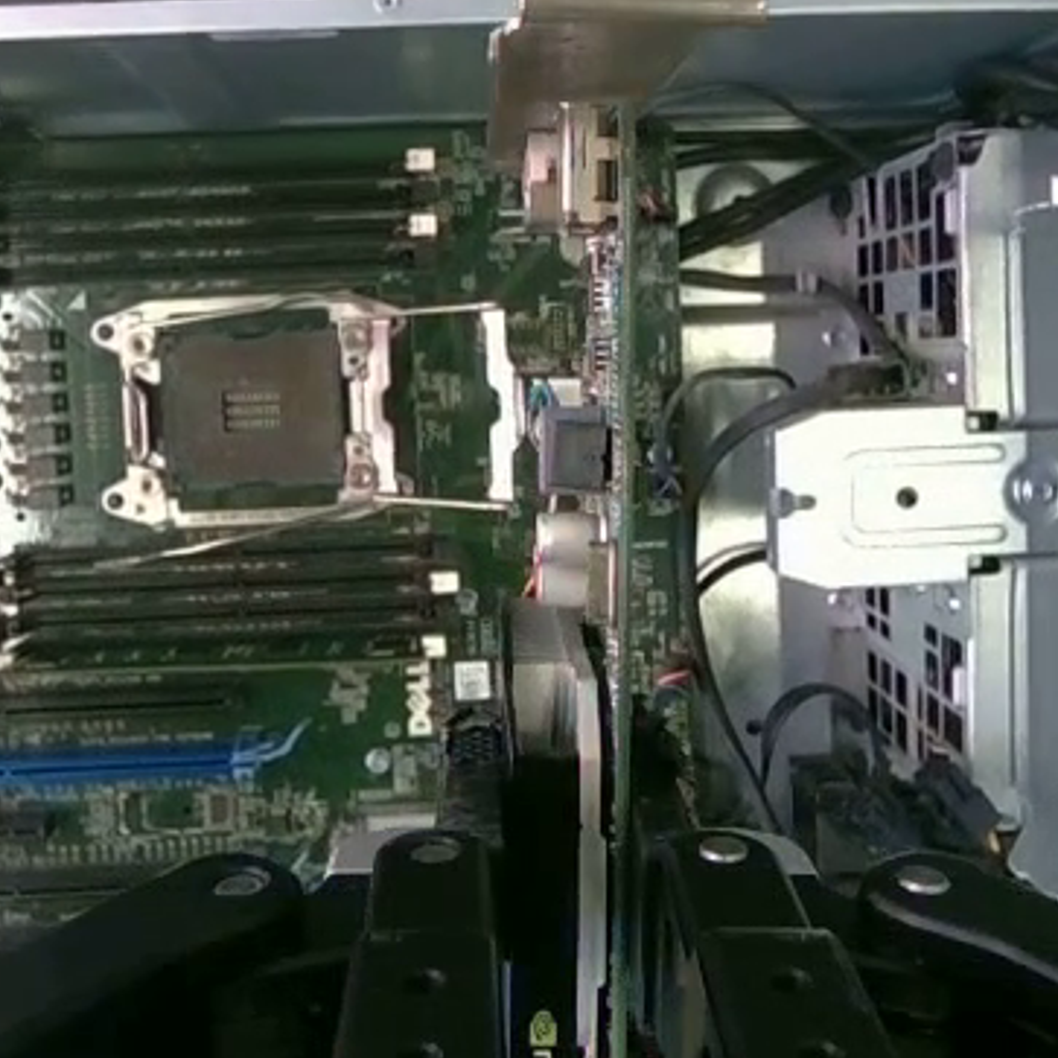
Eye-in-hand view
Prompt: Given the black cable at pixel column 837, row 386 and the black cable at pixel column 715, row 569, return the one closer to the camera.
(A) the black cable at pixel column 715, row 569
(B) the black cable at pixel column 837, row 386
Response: (B) the black cable at pixel column 837, row 386

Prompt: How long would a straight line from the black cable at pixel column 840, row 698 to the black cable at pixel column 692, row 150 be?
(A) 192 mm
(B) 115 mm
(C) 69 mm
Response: (A) 192 mm

